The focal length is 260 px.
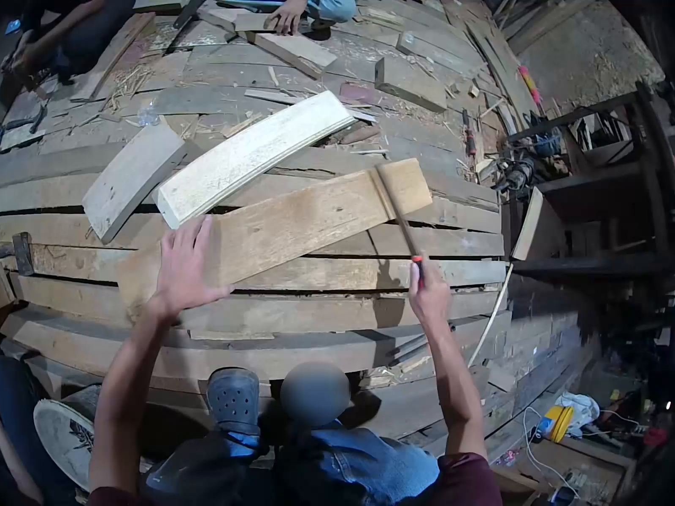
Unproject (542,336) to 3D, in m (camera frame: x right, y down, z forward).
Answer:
(1.199, 0.485, 1.101)

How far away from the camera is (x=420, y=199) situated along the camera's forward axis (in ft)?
1.826

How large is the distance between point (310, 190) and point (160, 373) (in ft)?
1.644

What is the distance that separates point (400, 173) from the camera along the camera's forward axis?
533 mm

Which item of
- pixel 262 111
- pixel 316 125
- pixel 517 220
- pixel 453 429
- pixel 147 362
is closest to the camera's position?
pixel 147 362

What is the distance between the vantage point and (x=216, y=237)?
0.405 meters

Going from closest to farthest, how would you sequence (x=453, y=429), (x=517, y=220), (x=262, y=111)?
(x=453, y=429)
(x=262, y=111)
(x=517, y=220)

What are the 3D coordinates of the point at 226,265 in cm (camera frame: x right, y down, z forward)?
(-18.6, 2.2, 40.6)

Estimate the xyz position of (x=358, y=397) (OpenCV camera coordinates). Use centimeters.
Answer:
(6.2, 41.1, 65.8)

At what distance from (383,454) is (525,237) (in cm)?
92.0

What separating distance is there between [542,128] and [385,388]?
4.617 feet

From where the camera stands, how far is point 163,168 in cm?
38.7

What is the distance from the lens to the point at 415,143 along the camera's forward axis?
31.45 inches

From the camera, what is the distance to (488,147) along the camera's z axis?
93.5cm

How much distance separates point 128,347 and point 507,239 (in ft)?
3.945

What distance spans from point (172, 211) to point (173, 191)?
39 millimetres

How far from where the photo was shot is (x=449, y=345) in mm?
431

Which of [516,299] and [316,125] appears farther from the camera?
[516,299]

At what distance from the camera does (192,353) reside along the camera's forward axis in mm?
441

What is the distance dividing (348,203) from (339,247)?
11.3cm

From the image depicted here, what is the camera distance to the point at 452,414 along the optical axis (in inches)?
13.98

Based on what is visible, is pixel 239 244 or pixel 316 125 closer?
pixel 239 244

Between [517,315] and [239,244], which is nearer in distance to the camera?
[239,244]
